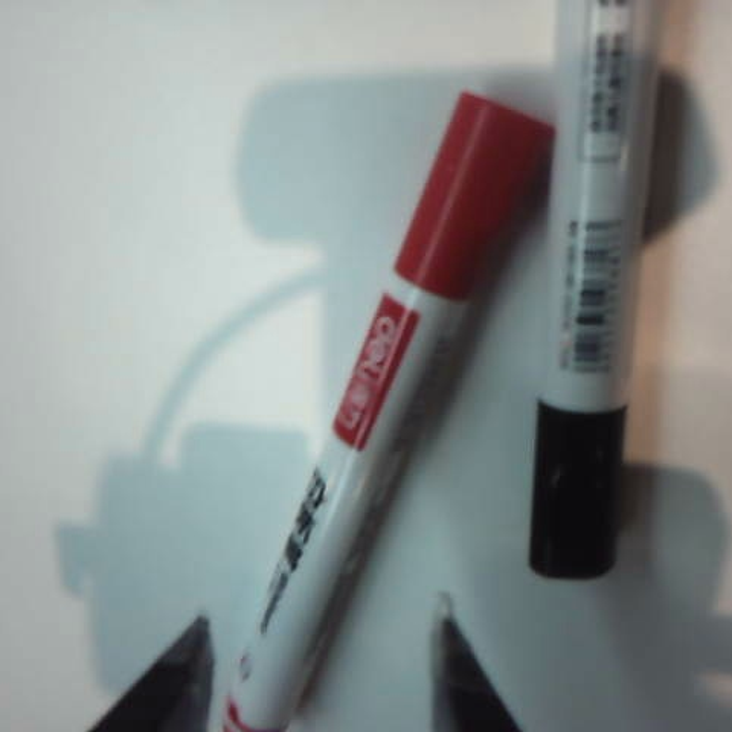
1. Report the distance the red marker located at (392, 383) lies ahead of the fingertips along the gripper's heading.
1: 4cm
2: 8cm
1: 4cm
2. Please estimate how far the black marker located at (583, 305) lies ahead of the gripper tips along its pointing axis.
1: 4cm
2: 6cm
1: 4cm
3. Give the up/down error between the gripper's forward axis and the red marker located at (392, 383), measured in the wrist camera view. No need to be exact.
2cm up
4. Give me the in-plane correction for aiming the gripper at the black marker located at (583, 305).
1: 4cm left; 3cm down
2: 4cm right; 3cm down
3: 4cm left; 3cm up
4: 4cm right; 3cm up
4: 4cm right; 3cm up
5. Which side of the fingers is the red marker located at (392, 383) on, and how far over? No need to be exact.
1cm right
